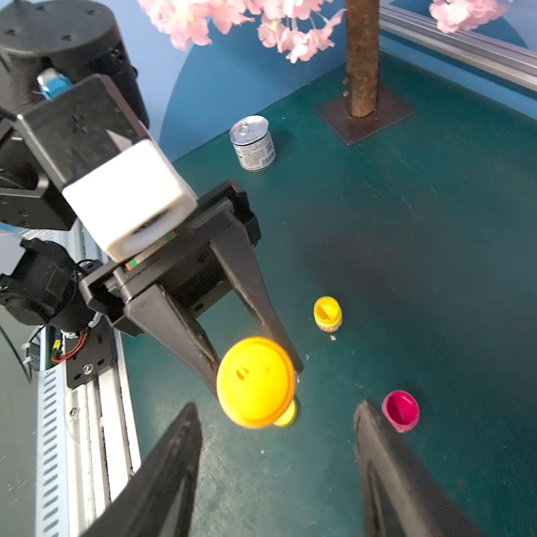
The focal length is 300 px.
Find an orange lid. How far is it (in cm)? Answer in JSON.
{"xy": [255, 381], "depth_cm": 12.5}
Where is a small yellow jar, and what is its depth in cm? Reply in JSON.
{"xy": [328, 314], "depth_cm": 36.6}
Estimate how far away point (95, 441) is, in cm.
38.3
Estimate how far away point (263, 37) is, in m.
0.369
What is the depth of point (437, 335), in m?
0.351
